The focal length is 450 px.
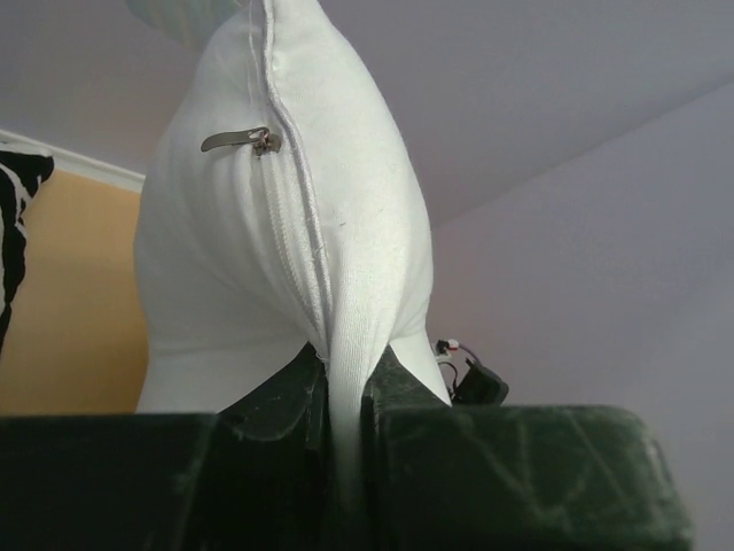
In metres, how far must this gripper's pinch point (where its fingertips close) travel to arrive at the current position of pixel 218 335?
0.05

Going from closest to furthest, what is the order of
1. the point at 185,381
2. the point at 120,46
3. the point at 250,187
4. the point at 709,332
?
the point at 250,187 < the point at 185,381 < the point at 120,46 < the point at 709,332

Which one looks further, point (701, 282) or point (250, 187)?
point (701, 282)

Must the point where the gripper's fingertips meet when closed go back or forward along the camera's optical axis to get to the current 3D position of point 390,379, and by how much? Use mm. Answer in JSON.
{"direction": "back", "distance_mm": 55}

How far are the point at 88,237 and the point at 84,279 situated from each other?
0.07m

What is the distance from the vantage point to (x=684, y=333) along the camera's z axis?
2.623 feet

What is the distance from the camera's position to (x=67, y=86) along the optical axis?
542 millimetres

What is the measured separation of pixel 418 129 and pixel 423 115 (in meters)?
0.03

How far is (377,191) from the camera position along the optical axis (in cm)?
11.8

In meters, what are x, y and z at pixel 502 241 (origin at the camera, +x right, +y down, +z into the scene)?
(0.305, -0.093, 1.030)

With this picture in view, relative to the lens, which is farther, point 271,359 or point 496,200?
point 496,200

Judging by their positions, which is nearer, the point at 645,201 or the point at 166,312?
the point at 166,312

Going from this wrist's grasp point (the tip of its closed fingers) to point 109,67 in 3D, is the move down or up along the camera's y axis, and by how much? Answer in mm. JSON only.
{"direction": "up", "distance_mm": 272}

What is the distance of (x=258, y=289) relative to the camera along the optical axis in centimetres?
12.6

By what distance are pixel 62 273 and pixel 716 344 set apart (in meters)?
1.03

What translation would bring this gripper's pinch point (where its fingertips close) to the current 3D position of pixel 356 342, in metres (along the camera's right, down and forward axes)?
(0.003, -0.003, -0.051)

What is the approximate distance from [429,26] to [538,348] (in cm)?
66.3

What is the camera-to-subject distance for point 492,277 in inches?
40.68

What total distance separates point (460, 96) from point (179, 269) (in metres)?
0.67

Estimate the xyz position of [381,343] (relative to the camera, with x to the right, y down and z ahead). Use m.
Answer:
(0.003, 0.014, 0.102)

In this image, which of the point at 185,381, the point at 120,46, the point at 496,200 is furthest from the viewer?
the point at 496,200

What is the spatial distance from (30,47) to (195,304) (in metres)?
0.52

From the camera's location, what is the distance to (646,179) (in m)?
0.87

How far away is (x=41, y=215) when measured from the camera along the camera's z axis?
597 millimetres

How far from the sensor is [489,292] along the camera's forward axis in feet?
3.39

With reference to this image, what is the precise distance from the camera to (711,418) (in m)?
0.76

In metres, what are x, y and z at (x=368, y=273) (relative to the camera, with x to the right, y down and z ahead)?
(0.000, -0.002, 0.106)
